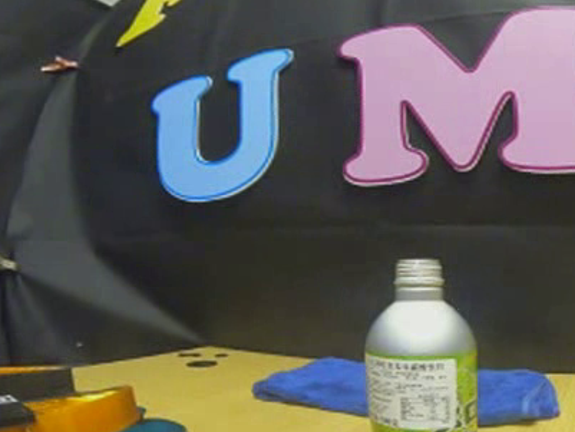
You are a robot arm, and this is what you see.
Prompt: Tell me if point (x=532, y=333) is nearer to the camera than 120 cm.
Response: Yes

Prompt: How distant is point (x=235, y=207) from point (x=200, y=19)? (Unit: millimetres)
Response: I get 468 mm.

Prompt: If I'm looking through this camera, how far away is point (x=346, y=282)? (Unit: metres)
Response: Approximately 0.663 m.

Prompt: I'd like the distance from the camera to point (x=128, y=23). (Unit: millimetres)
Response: Estimated at 1069 mm.

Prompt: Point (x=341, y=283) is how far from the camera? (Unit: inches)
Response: Roughly 26.3 in from the viewpoint.

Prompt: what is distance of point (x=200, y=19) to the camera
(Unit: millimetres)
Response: It's roughly 891 mm from the lens.

